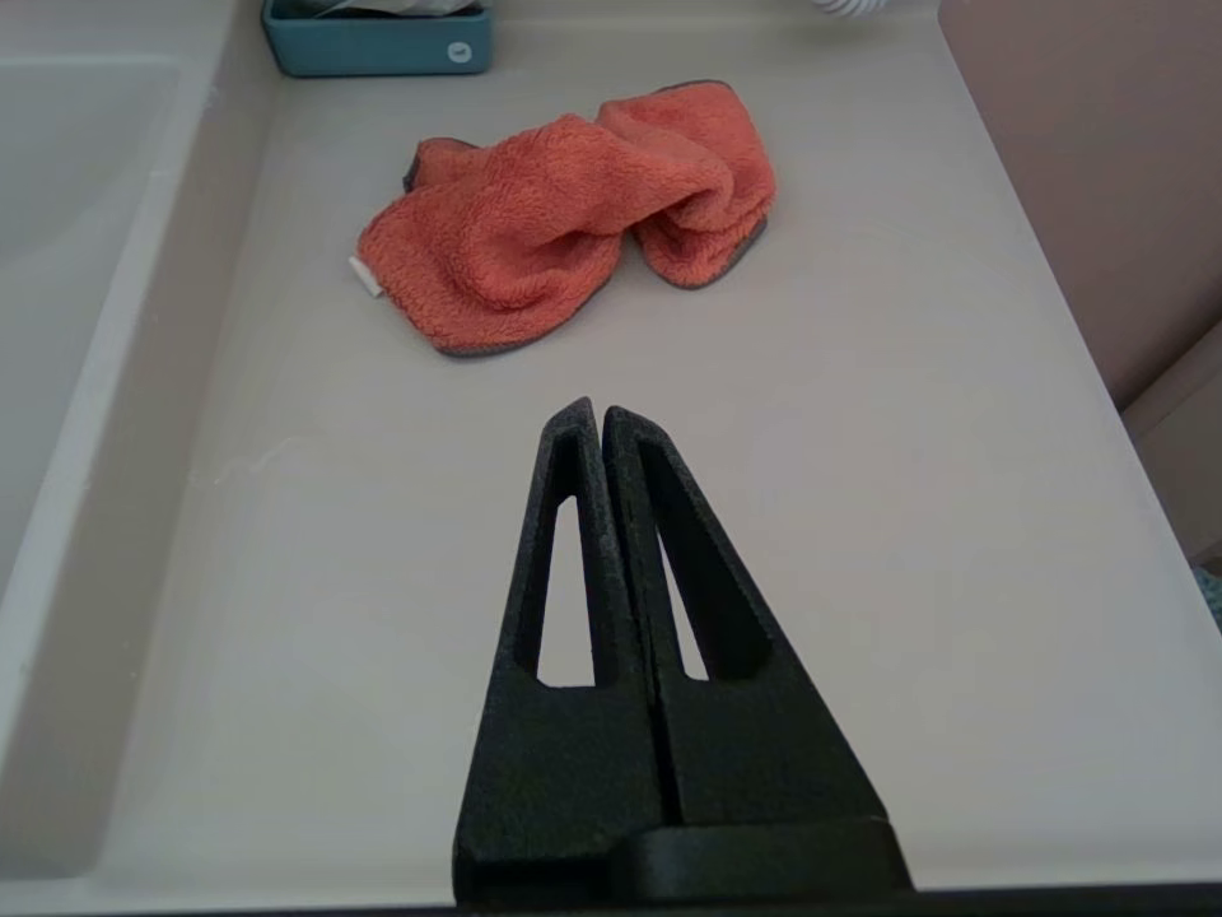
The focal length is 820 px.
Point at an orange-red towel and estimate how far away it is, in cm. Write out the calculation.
Location: (490, 250)
Edges: (406, 313), (619, 137)
Apparent size = √((619 − 406)² + (313 − 137)²) = 276 px
True size ≈ 11.2 cm
Depth = focal length × true size ÷ apparent size = 820 × 11.2 ÷ 276 = 33.3 cm
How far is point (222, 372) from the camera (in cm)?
34.2
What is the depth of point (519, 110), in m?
0.414
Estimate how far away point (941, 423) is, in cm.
33.3
